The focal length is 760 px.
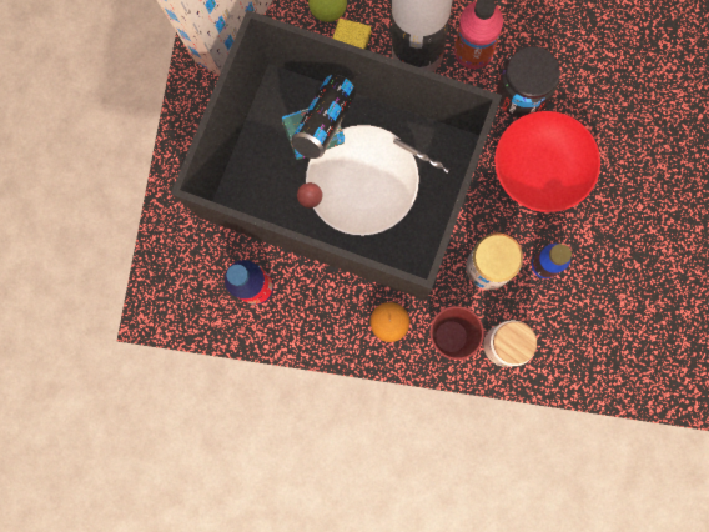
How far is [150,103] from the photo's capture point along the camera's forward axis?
217.1cm

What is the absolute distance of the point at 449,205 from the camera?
4.067ft

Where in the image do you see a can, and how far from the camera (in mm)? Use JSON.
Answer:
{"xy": [323, 116], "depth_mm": 1111}

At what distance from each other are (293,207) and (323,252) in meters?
0.18

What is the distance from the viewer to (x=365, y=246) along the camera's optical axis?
123.7 cm

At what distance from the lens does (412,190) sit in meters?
1.21

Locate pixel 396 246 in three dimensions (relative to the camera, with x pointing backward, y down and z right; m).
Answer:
(-1.234, -0.032, 0.068)

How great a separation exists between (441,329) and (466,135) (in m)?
0.32

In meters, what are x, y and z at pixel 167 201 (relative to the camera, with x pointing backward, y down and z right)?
(-1.267, -0.108, -0.313)

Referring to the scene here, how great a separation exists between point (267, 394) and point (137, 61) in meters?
1.03

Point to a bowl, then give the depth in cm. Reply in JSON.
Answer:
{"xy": [365, 181], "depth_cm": 124.7}

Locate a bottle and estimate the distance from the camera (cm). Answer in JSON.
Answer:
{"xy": [551, 260], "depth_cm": 111.7}

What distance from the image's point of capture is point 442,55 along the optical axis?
1.25 metres

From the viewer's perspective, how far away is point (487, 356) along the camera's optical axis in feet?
3.92

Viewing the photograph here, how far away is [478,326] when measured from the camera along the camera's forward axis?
43.89 inches

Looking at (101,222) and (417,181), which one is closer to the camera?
(417,181)

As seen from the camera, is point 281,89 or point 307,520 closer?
point 281,89

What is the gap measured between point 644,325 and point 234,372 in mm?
1174

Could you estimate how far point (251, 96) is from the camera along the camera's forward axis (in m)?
1.26

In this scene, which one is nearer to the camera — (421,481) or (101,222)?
(421,481)
